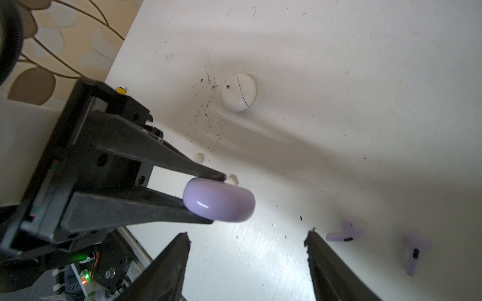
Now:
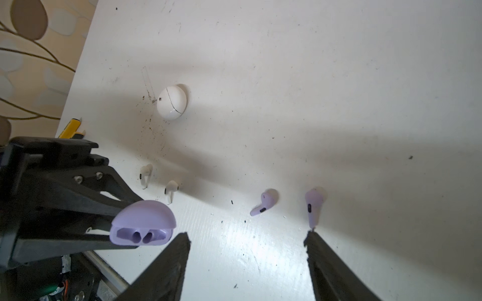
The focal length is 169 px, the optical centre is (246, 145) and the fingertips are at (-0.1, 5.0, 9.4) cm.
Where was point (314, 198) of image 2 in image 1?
[423, 244]
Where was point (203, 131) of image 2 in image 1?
[273, 131]
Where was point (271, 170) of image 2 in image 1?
[357, 195]
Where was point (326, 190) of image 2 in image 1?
[433, 236]
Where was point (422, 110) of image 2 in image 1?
out of view
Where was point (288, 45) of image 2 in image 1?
[398, 55]
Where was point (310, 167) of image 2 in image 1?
[413, 204]
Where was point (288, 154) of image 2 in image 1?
[385, 182]
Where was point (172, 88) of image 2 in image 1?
[245, 78]
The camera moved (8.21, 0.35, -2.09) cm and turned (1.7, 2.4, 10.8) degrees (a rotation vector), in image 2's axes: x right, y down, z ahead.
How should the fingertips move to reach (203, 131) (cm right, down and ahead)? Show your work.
Match in image 1: (273, 131)
Lens distortion: small
With the camera's turn undone = (273, 131) rotated by (-1.7, -2.4, -10.8) degrees = (263, 132)
Shift in x = 263 − 203 = 60 px
Pixels from centre = 263 − 246 = 17 px
Depth = (focal length × move right − pixels from centre × move ahead) / shift = (169 × 8.21 − 17 × (-2.09)) / 60 = (1387.49 − (-35.53)) / 60 = 1423.02 / 60 = 23.7 cm
Right of the camera = (x − centre x) × depth / focal length = (203 − 246) × 23.7 / 169 = -6.0 cm
Down from the camera = (y − centre y) × depth / focal length = (131 − 145) × 23.7 / 169 = -2.0 cm
From the fingertips = (right, down, depth) − fingertips = (-6.0, -2.0, 23.7) − (-0.1, 5.0, 9.4) = (-5.9, -7.0, 14.3) cm
Between the fingers? no
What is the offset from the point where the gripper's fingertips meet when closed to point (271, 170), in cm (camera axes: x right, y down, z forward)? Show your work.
Match in image 1: (357, 195)
Lens distortion: small
With the camera's turn undone = (357, 195) rotated by (-1.7, -2.4, -10.8) degrees = (356, 178)
Shift in x = 356 − 271 = 85 px
Pixels from centre = 356 − 246 = 110 px
Depth = (focal length × move right − pixels from centre × move ahead) / shift = (169 × 8.21 − 110 × (-2.09)) / 85 = (1387.49 − (-229.9)) / 85 = 1617.39 / 85 = 19.0 cm
Right of the camera = (x − centre x) × depth / focal length = (271 − 246) × 19.0 / 169 = 2.8 cm
Down from the camera = (y − centre y) × depth / focal length = (170 − 145) × 19.0 / 169 = 2.8 cm
From the fingertips = (right, down, depth) − fingertips = (2.8, 2.8, 19.0) − (-0.1, 5.0, 9.4) = (2.9, -2.2, 9.6) cm
Between the fingers? no
